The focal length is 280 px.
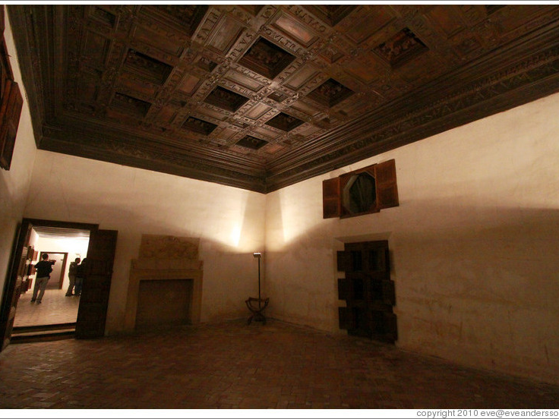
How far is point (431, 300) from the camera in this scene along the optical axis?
17.5 ft

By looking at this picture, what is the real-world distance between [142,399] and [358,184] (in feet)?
19.6

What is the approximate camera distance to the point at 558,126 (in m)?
4.31

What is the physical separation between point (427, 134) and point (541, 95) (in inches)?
69.6

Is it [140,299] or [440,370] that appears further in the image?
[140,299]

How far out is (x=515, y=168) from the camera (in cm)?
465

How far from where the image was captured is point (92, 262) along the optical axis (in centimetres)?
652

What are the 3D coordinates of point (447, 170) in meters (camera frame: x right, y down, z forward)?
(3.24, -0.75, 5.48)

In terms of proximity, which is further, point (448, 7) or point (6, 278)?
point (6, 278)

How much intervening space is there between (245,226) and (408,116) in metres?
5.69

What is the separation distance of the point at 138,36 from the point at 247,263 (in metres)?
6.52

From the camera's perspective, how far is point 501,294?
452cm

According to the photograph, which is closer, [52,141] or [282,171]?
[52,141]

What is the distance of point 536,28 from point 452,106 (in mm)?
1534

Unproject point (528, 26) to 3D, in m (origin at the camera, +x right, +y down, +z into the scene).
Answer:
(3.65, -2.69, 4.17)

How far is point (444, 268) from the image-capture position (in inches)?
205

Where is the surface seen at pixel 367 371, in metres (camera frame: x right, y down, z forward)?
(1.37, 2.53, 4.44)

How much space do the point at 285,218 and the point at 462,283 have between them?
5.19 metres

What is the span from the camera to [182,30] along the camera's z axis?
453 centimetres

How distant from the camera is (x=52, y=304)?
10.0 meters

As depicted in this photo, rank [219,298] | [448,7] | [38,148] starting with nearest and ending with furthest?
[448,7] → [38,148] → [219,298]

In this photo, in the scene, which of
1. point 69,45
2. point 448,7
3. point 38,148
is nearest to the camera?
point 448,7

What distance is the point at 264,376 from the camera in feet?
13.9
